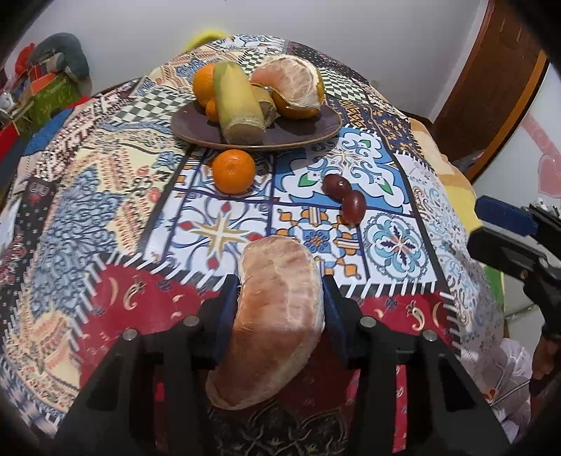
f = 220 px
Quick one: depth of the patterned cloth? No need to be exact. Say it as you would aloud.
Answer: Five inches
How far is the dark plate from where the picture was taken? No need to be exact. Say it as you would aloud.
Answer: Eight inches
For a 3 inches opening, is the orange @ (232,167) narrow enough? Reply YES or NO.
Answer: YES
